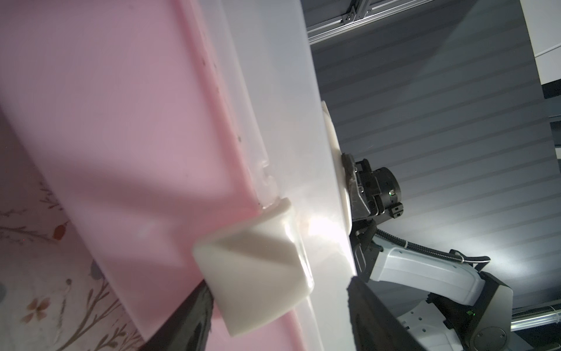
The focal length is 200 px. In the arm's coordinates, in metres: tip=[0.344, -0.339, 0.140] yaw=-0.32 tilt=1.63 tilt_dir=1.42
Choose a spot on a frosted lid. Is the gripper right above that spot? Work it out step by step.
Frosted lid: at (279, 91)
Where the gripper would land: (279, 289)
Gap right in the image ≈ -0.080 m
Gap up in the image ≈ 0.016 m
Image right, in the arm's axes = (cos(yaw), sin(yaw)) = (cos(-0.32), sin(-0.32)) = (0.949, -0.315)
Image up, in the arm's axes = (-sin(yaw), cos(yaw)) = (0.315, 0.949)
Move = gap right × image right + gap up × image up = -0.080 × (0.949, -0.315) + 0.016 × (0.315, 0.949) = (-0.071, 0.040) m
Goal = tip + move = (0.344, -0.339) + (-0.071, 0.040) = (0.273, -0.299) m
Distance to move = √((-0.071)² + 0.040²) = 0.081 m
Lined up (within 0.02 m)? 0.081 ≥ 0.02, so no
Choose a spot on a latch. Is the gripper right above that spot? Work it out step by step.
Latch: at (255, 267)
Where the gripper would land: (279, 289)
Gap right in the image ≈ -0.017 m
Gap up in the image ≈ -0.002 m
Image right, in the arm's axes = (cos(yaw), sin(yaw)) = (cos(-0.32), sin(-0.32)) = (0.949, -0.315)
Image up, in the arm's axes = (-sin(yaw), cos(yaw)) = (0.315, 0.949)
Move = gap right × image right + gap up × image up = -0.017 × (0.949, -0.315) + (-0.002) × (0.315, 0.949) = (-0.017, 0.003) m
Goal = tip + move = (0.344, -0.339) + (-0.017, 0.003) = (0.327, -0.336) m
Distance to move = √((-0.017)² + 0.003²) = 0.017 m
Lined up (within 0.02 m)? 0.017 < 0.02, so yes
